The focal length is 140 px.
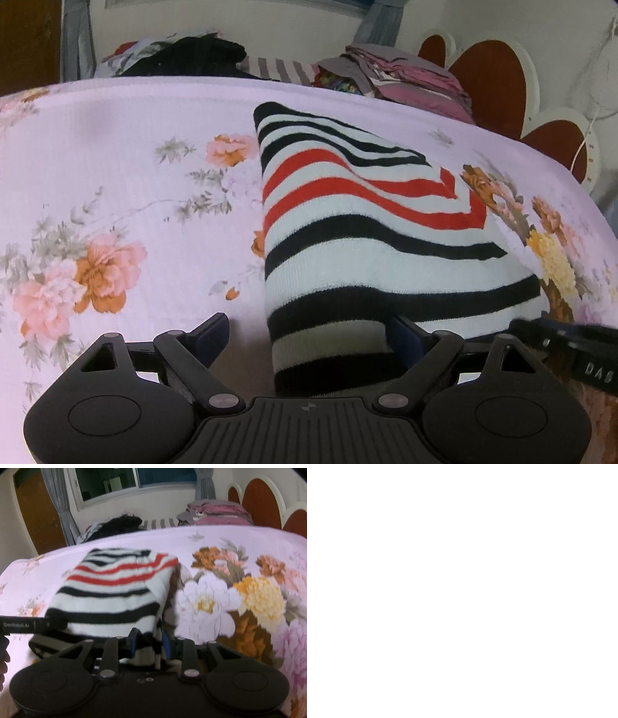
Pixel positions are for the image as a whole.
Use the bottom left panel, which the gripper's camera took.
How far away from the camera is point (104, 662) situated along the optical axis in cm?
6.5

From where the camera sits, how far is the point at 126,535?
1.606ft

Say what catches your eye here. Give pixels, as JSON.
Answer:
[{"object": "scalloped red-and-white headboard", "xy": [263, 500]}, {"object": "curtained window", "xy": [122, 481]}]

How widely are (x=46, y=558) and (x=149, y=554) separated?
0.572 metres

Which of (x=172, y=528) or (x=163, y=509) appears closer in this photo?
(x=172, y=528)

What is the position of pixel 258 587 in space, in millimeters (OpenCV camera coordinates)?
(207, -22, 218)

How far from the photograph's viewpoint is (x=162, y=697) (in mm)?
44

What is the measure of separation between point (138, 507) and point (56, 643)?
186.9 cm

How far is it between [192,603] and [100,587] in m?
0.152

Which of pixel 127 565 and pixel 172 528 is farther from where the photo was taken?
pixel 172 528

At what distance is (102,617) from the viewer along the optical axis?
0.181 meters

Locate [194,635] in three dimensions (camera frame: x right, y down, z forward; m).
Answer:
(0.059, 0.050, 0.186)

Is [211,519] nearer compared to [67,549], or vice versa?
[67,549]

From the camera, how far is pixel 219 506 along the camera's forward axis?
774mm

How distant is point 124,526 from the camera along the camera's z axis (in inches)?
46.49

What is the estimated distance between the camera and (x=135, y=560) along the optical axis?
26.8 cm

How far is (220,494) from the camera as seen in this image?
1289 mm

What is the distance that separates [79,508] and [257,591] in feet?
7.268
